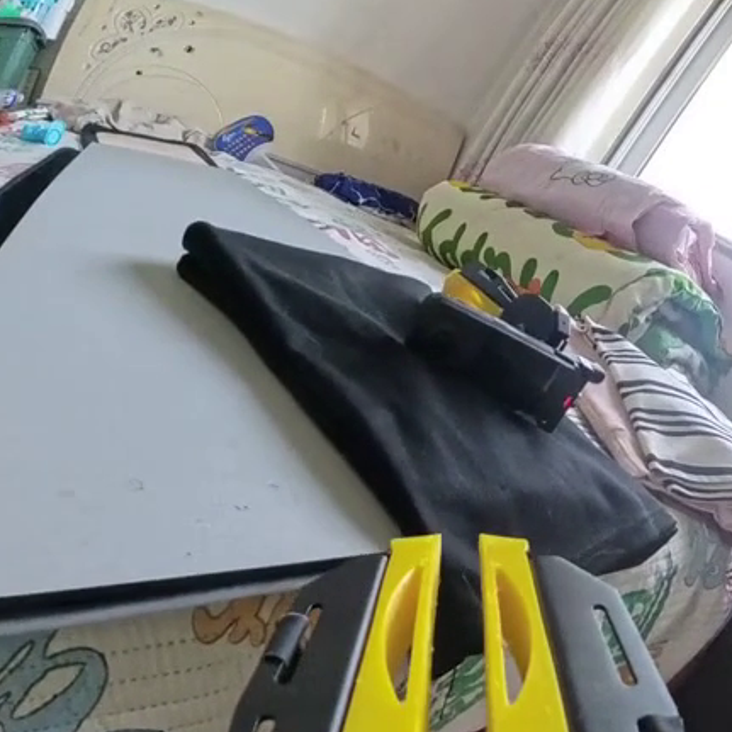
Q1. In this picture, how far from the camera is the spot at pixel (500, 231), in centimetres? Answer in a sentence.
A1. The spot at pixel (500, 231) appears at a camera distance of 173.3 cm.

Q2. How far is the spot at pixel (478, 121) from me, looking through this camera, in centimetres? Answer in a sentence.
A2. Seen from the camera, the spot at pixel (478, 121) lies at a depth of 332.5 cm.

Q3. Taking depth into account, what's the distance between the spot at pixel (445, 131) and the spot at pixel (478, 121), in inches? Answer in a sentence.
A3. Taking depth into account, the spot at pixel (445, 131) and the spot at pixel (478, 121) are 9.4 in apart.

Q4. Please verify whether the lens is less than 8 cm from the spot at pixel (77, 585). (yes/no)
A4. no

